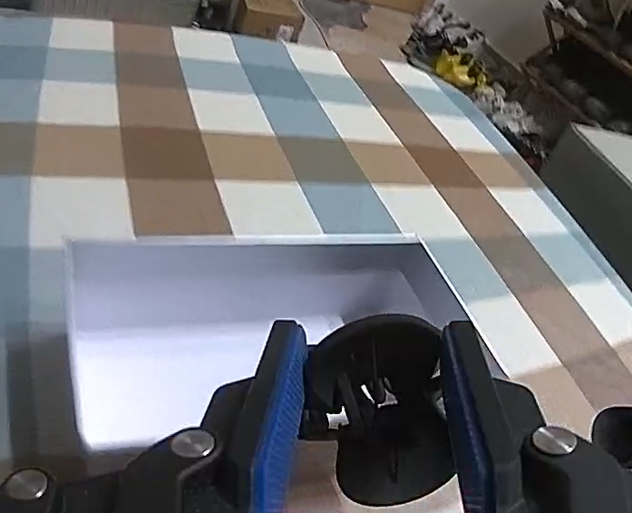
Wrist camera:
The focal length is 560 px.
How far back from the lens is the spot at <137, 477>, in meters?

0.08 meters

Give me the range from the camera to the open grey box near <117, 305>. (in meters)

0.25 meters

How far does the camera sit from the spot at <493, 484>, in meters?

0.07 meters

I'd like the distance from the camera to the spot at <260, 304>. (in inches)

11 inches

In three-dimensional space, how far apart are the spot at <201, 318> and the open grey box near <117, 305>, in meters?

0.05 meters

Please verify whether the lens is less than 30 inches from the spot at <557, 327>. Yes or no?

yes

